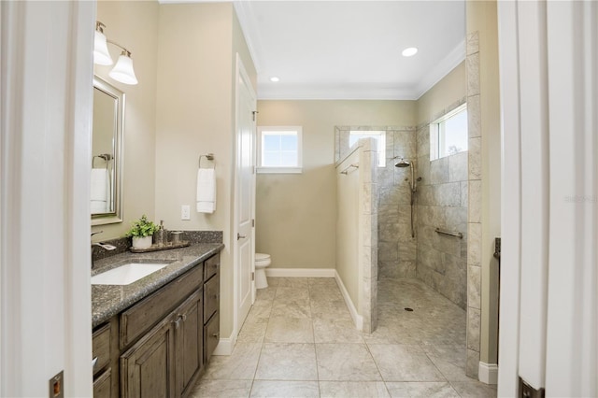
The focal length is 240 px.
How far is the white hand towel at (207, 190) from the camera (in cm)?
187.6
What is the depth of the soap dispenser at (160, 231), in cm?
188.8
